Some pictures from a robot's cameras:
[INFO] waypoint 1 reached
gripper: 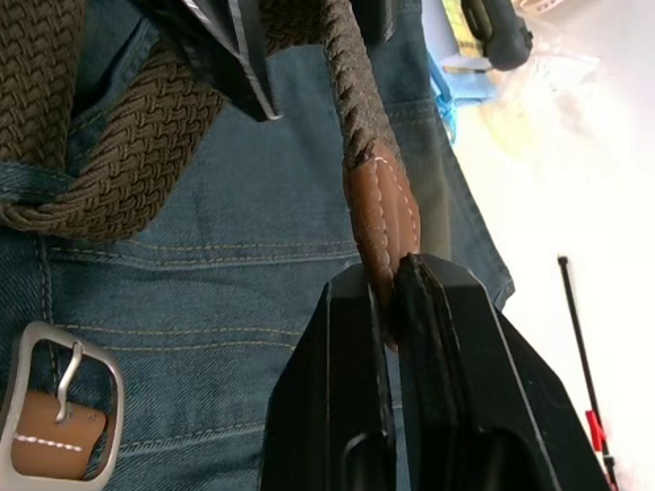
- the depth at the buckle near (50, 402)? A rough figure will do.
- 6 inches
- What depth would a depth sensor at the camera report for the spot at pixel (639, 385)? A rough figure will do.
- 22 inches
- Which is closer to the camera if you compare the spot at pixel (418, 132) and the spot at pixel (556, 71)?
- the spot at pixel (418, 132)
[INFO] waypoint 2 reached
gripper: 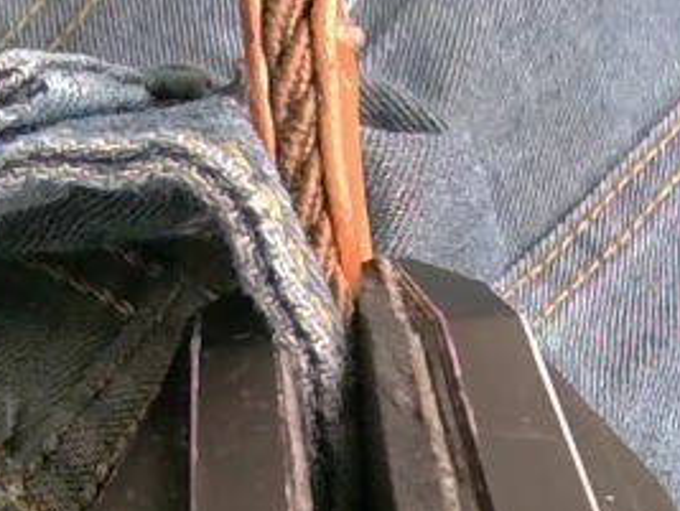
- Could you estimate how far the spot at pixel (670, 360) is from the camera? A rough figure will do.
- 6 inches
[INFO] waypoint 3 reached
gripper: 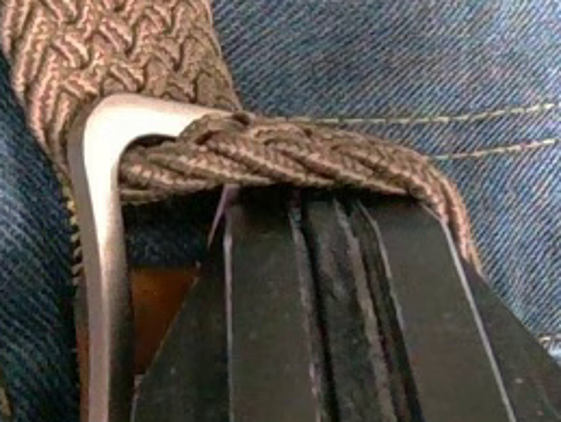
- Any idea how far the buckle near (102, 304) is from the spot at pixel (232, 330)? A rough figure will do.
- 1 inch
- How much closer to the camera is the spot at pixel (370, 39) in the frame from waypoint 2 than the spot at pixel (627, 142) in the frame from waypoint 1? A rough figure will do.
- 18 inches
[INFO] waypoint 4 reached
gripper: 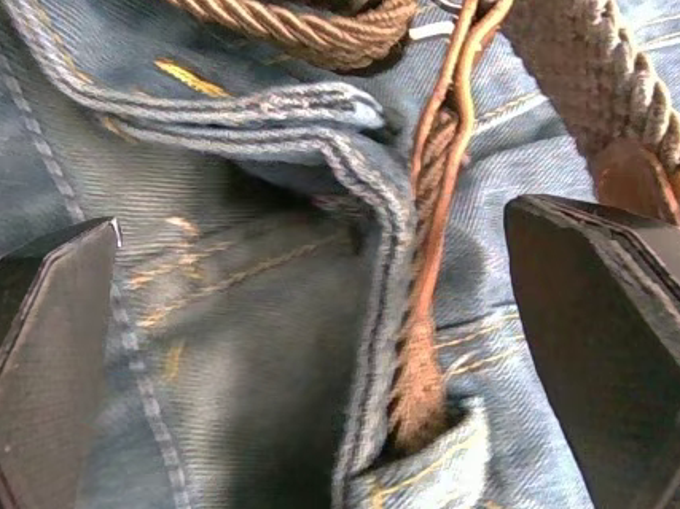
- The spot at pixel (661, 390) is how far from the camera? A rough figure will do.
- 3 inches
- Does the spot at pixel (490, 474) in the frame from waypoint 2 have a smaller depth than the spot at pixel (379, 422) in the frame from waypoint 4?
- yes
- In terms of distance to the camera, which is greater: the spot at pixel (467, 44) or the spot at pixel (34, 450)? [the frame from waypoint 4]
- the spot at pixel (467, 44)
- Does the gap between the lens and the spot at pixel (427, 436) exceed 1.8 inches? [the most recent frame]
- yes
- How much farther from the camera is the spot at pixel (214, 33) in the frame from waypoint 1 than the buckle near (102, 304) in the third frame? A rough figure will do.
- 1 inch
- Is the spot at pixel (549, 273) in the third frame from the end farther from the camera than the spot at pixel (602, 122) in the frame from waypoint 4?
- yes
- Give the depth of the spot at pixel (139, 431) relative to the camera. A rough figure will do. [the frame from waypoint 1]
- 7 inches
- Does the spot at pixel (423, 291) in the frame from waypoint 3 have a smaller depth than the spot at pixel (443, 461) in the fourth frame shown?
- yes
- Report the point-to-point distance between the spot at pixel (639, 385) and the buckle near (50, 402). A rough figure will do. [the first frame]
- 24 inches
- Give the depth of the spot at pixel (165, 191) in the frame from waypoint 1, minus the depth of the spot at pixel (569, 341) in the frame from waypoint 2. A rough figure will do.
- 1 inch
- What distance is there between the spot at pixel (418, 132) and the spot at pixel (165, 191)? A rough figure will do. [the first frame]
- 9 inches
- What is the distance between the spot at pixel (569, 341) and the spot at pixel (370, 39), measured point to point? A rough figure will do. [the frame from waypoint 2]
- 2 inches
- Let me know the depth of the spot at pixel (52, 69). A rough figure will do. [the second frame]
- 3 inches
